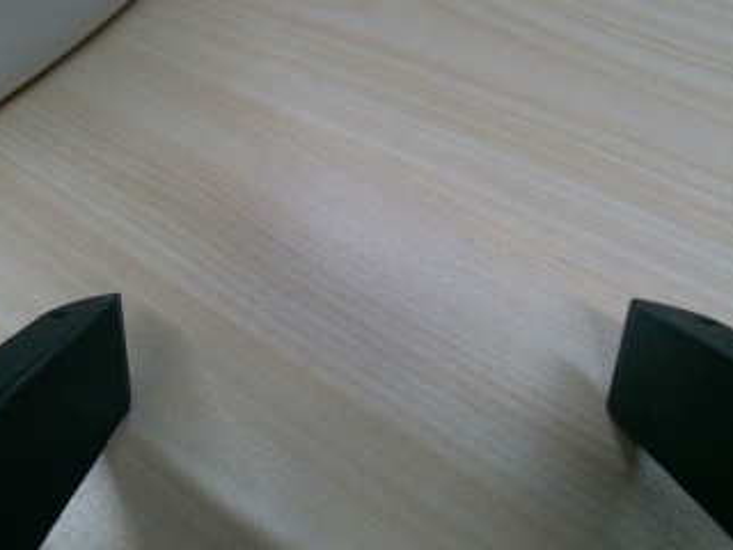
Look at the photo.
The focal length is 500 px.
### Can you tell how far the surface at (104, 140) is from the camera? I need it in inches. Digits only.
4.8

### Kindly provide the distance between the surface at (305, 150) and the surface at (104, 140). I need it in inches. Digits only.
2.0

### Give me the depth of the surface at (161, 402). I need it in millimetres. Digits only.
95

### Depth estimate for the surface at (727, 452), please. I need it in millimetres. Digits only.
69

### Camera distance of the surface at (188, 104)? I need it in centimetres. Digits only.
12.9

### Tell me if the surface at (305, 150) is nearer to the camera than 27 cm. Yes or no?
yes

